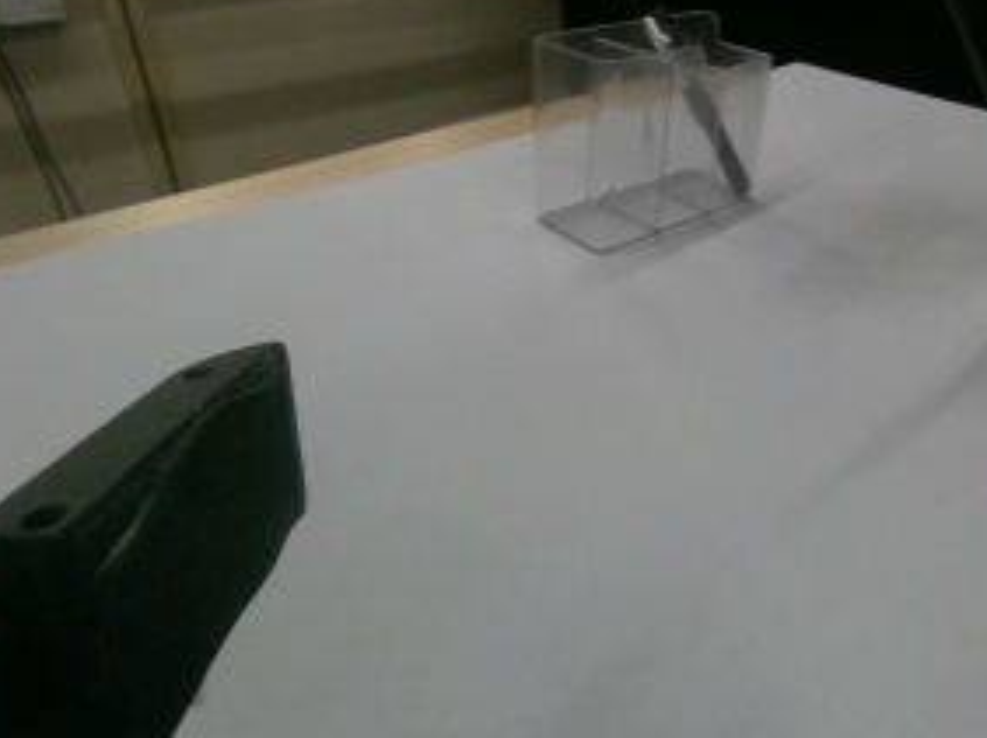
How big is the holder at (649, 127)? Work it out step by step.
Physical size ≈ 12.1 cm
Edges: (649, 20), (655, 233)
Size in pixels = √((655 − 649)² + (233 − 20)²) = 213 px
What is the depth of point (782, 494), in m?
0.258
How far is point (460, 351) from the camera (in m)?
0.325
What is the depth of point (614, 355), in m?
0.324
